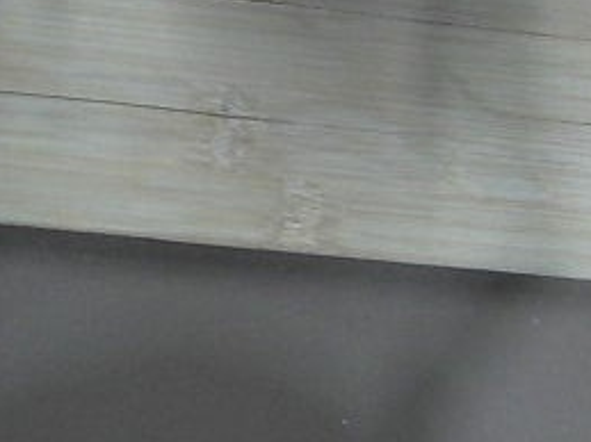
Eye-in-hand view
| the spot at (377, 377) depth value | 11.8 inches. |
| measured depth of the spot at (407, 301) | 11.7 inches. |
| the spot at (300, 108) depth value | 10.9 inches. |
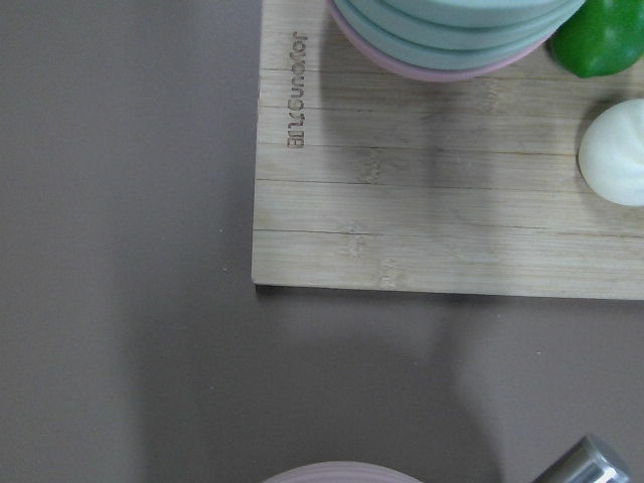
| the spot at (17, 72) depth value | 11.9 inches. |
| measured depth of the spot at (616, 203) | 11.1 inches. |
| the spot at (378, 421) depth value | 11.7 inches. |
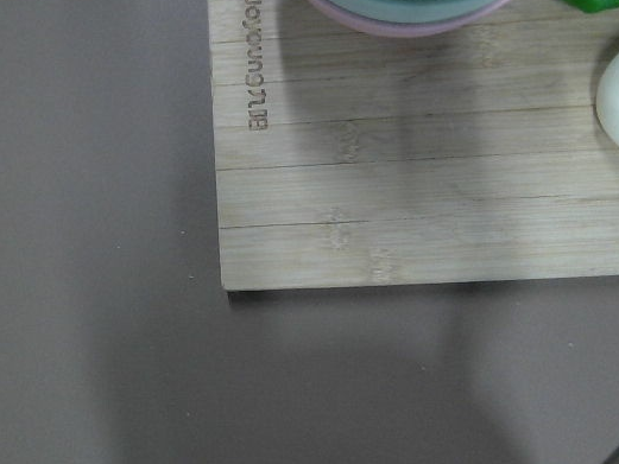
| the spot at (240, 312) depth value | 11.9 inches. |
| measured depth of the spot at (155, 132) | 11.9 inches. |
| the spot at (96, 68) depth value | 11.9 inches. |
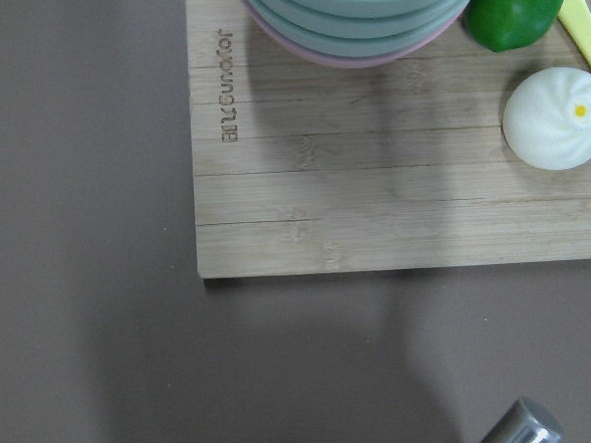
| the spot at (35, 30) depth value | 11.9 inches. |
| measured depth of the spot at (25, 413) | 12.2 inches. |
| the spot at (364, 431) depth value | 11.9 inches. |
